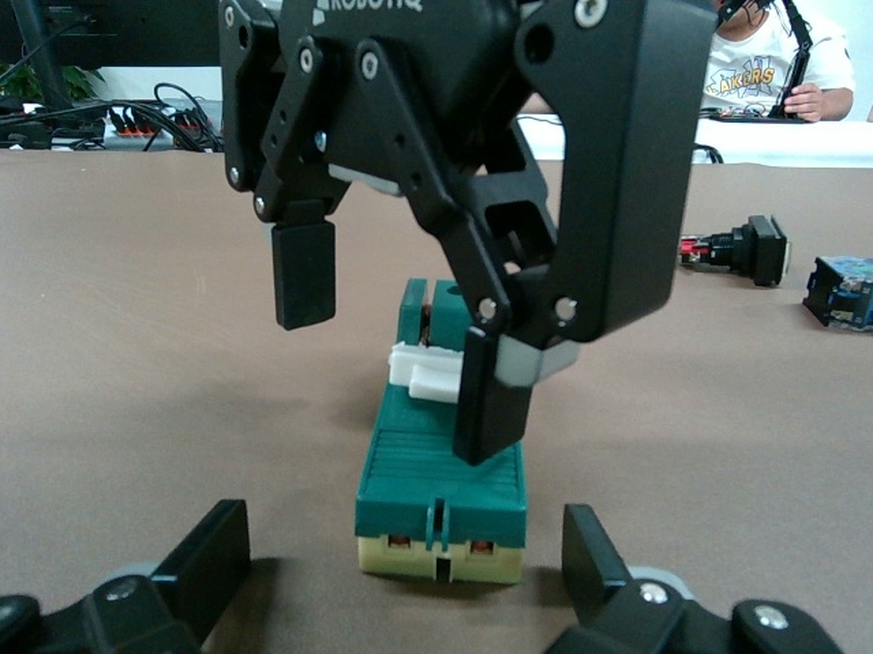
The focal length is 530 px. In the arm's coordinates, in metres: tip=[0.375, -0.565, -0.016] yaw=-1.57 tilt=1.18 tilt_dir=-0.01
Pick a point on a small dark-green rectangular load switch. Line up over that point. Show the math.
Small dark-green rectangular load switch: at (444, 477)
Spot straight below the gripper: (407, 532)
Offset right in the picture ≈ 0.010 m
Offset up in the picture ≈ -0.012 m, ignoring height (the point only appears above the landing spot because of the viewpoint)
Picture right, in the arm's axes = (cos(yaw), sin(yaw)) = (cos(-1.57), sin(-1.57)) = (0.001, -1.000)
Picture up, in the arm's axes = (-sin(yaw), cos(yaw)) = (1.000, 0.001)
Move = offset right × picture right + offset up × picture up = 0.010 × (0.001, -1.000) + (-0.012) × (1.000, 0.001) = (-0.012, -0.010) m
Goal = tip + move = (0.375, -0.565) + (-0.012, -0.010) = (0.363, -0.575) m
Length of the move = √((-0.012)² + (-0.010)²) = 0.016 m
Lined up before moving (within 0.02 m)? 0.016 < 0.02, so yes
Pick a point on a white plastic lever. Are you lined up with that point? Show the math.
White plastic lever: at (423, 371)
Spot straight below the gripper: (407, 532)
Offset right in the picture ≈ 0.004 m
Offset up in the picture ≈ 0.013 m
Picture right, in the arm's axes = (cos(yaw), sin(yaw)) = (cos(-1.57), sin(-1.57)) = (0.001, -1.000)
Picture up, in the arm's axes = (-sin(yaw), cos(yaw)) = (1.000, 0.001)
Move = offset right × picture right + offset up × picture up = 0.004 × (0.001, -1.000) + 0.013 × (1.000, 0.001) = (0.013, -0.004) m
Goal = tip + move = (0.375, -0.565) + (0.013, -0.004) = (0.388, -0.569) m
Length of the move = √(0.013² + (-0.004)²) = 0.014 m
Lined up (within 0.02 m)? 0.014 < 0.02, so yes
